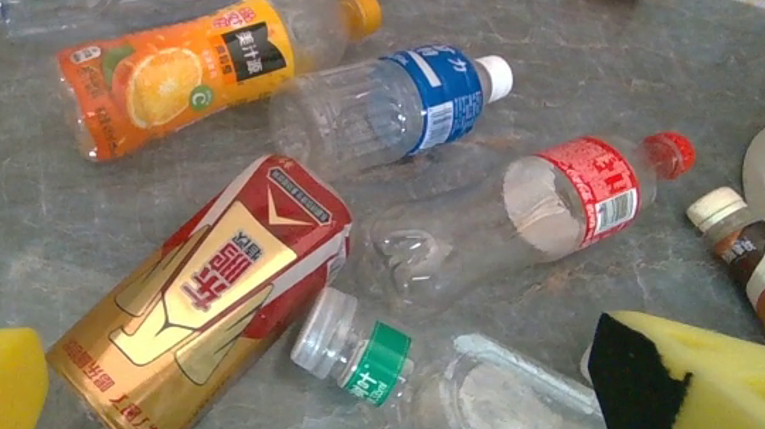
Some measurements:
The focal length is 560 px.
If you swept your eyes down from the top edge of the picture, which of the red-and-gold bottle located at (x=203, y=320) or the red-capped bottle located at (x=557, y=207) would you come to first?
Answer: The red-capped bottle
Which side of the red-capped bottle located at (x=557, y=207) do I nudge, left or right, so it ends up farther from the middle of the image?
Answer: Left
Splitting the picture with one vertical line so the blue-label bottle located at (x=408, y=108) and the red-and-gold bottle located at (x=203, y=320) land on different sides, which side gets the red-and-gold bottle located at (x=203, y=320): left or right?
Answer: Left
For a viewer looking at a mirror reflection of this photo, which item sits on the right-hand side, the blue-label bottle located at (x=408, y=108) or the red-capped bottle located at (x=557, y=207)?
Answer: The blue-label bottle
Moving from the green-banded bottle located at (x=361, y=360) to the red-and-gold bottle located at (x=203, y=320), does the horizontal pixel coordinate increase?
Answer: No
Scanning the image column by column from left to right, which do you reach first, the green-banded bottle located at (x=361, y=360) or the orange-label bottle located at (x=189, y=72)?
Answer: The orange-label bottle
